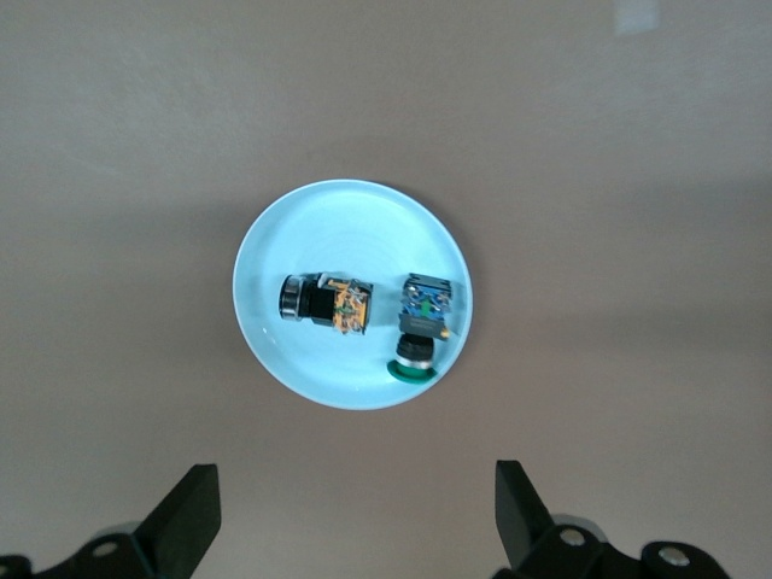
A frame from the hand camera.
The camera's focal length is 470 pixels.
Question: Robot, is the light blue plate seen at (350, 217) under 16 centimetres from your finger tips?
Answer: No.

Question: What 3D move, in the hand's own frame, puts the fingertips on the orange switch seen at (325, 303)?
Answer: Left 3.8 centimetres / up 4.0 centimetres / forward 18.8 centimetres.

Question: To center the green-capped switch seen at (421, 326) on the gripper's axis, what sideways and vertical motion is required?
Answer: Right 3.3 centimetres / up 2.3 centimetres.

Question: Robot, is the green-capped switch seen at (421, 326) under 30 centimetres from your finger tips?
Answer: Yes.

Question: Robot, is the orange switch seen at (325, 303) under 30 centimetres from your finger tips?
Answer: Yes.

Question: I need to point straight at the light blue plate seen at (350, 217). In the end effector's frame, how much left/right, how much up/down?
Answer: Left 2.0 centimetres / up 10.3 centimetres.

